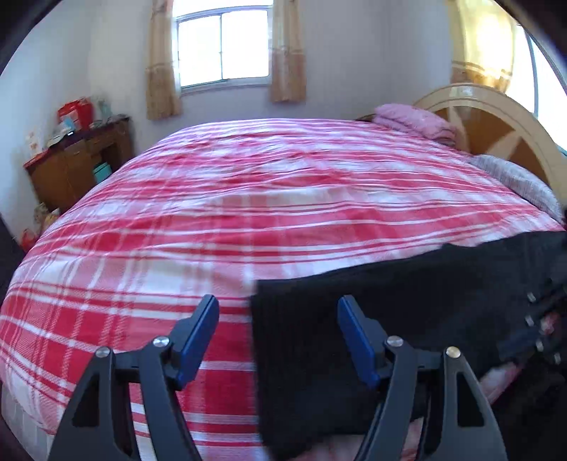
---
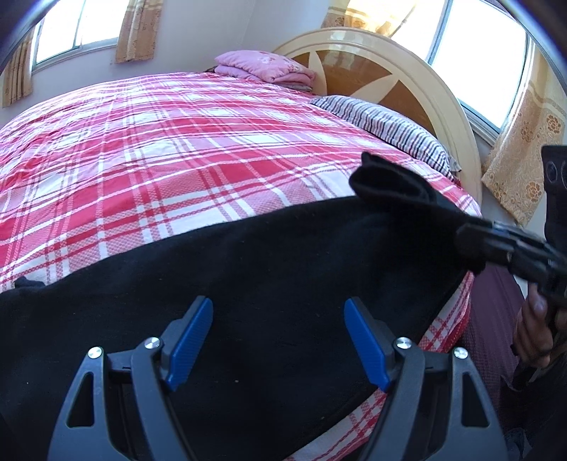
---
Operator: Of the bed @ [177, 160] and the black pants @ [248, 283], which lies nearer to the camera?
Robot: The black pants
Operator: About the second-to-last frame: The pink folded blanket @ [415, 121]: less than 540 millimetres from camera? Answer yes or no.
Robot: No
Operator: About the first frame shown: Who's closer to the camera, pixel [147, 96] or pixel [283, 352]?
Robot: Pixel [283, 352]
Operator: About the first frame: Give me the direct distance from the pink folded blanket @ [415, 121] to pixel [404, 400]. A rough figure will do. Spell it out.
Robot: One thousand four hundred eighty-seven millimetres
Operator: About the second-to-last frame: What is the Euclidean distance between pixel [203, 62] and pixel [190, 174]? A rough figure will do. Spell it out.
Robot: Two thousand one hundred seventeen millimetres
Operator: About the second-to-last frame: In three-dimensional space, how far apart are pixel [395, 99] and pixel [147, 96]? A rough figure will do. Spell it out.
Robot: Two thousand four hundred ninety-four millimetres
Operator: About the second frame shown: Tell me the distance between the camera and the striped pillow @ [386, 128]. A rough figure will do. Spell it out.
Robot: Five hundred ninety-nine millimetres
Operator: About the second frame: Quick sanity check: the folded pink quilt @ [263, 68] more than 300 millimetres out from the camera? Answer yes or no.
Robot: Yes
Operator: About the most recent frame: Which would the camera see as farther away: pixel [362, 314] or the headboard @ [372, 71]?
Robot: The headboard @ [372, 71]
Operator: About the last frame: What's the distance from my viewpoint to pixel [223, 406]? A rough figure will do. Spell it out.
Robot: Eighty-three millimetres
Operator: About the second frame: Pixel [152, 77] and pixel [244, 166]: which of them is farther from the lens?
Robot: Pixel [152, 77]
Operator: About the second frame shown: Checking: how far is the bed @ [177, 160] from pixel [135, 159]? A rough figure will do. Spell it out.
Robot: Fifty-six millimetres
